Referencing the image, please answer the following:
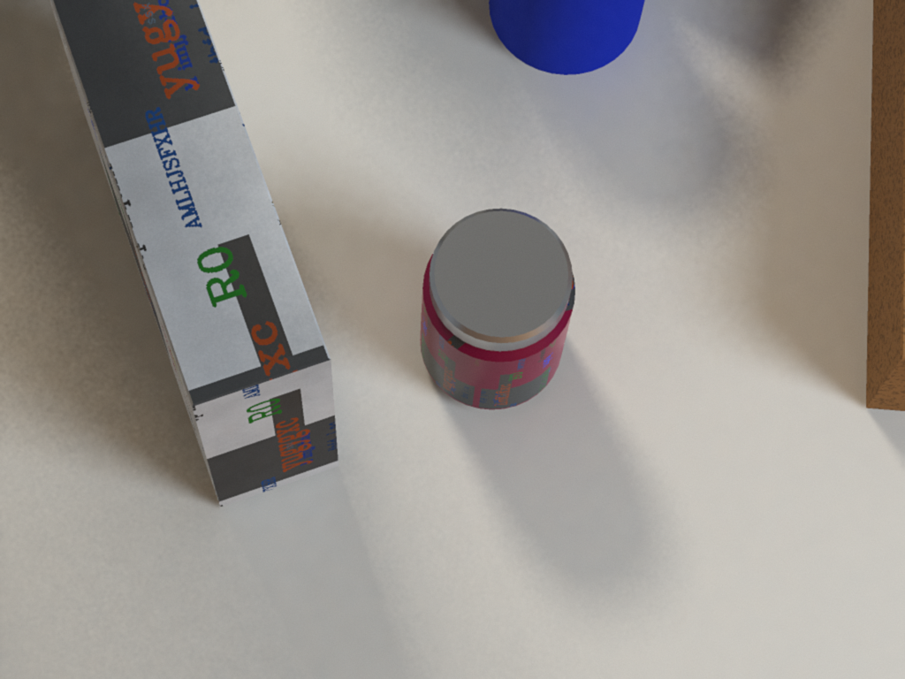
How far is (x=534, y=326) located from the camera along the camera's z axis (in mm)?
948

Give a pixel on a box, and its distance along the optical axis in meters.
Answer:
[205, 240], 0.888 meters

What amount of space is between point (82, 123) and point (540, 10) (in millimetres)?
227

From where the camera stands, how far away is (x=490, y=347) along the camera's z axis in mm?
953

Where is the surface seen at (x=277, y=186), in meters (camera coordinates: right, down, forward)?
(-0.084, -0.073, 1.070)

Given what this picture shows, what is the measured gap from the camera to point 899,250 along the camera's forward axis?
995 millimetres

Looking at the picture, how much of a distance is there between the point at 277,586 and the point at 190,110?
230 mm

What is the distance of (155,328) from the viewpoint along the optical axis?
104.6 cm

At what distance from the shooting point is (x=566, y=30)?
3.434ft

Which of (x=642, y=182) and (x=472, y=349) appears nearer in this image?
(x=472, y=349)

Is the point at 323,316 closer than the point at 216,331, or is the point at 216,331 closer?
the point at 216,331

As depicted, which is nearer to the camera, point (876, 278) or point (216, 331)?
point (216, 331)

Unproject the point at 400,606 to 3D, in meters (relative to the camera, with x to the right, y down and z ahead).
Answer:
(-0.023, 0.120, 1.009)

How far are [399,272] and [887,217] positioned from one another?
0.228 metres

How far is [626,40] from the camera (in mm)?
1085

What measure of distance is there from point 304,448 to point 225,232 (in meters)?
0.130

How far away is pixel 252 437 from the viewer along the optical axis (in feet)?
3.066

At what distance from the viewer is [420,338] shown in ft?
3.403
